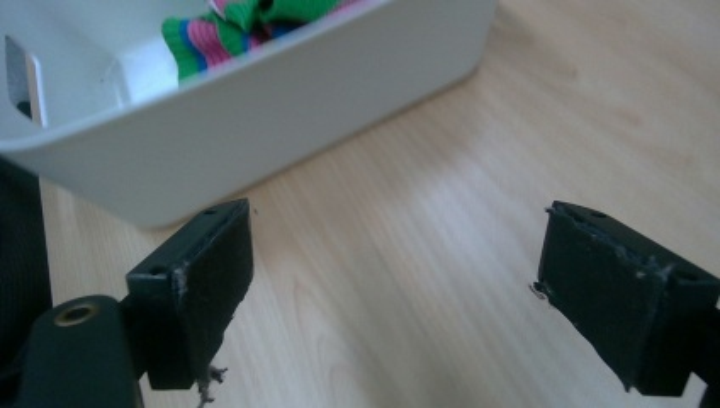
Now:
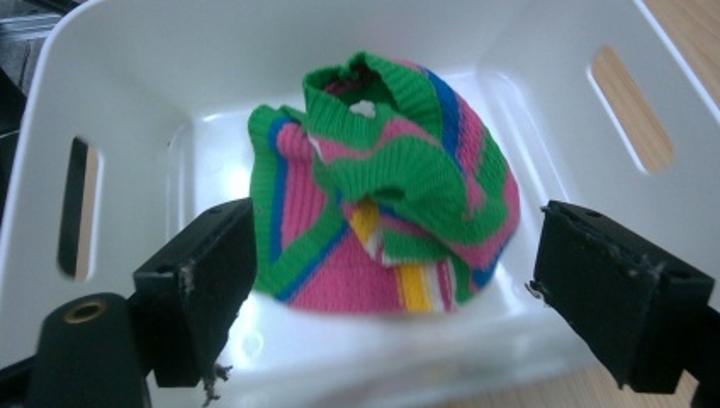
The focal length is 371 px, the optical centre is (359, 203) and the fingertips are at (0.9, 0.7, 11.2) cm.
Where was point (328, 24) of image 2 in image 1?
out of view
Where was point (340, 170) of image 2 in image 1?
[233, 7]
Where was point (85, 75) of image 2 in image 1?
out of view
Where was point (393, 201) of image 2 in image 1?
[271, 9]
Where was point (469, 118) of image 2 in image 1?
out of view
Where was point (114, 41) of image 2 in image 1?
out of view
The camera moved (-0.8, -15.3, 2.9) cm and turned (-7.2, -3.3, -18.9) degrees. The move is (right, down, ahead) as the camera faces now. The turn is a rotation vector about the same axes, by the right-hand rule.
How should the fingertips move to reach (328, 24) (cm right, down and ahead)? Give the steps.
Match in image 1: out of view, so can't triangulate
Depth ≈ 22.8 cm
Right of the camera = (x − centre x) × depth / focal length = (328 − 359) × 22.8 / 371 = -1.9 cm
Down from the camera = (y − centre y) × depth / focal length = (24 − 203) × 22.8 / 371 = -11.0 cm
From the fingertips = (right, down, depth) − fingertips = (-1.9, -11.0, 22.8) − (0.9, 0.7, 11.2) = (-2.8, -11.7, 11.6) cm
Is that point where the fingertips would close? no
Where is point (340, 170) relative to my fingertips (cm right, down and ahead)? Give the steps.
Match in image 1: (233, 7)
Lens distortion: small
With the camera's turn undone = (233, 7) rotated by (7.2, 3.3, 18.9) degrees = (329, -83)
Shift in y = -83 − 170 = -253 px
Pixels from centre = -83 − 203 = -286 px
Depth = (focal length × move down − pixels from centre × move ahead) / shift = (371 × (-15.3) − (-286) × 2.9) / (-253) = (-5676.3 − (-829.4)) / (-253) = -4846.9 / (-253) = 19.2 cm
Right of the camera = (x − centre x) × depth / focal length = (340 − 359) × 19.2 / 371 = -1.0 cm
Down from the camera = (y − centre y) × depth / focal length = (170 − 203) × 19.2 / 371 = -1.7 cm
From the fingertips = (right, down, depth) − fingertips = (-1.0, -1.7, 19.2) − (0.9, 0.7, 11.2) = (-1.9, -2.4, 8.0) cm
Is that point where the fingertips would close? no
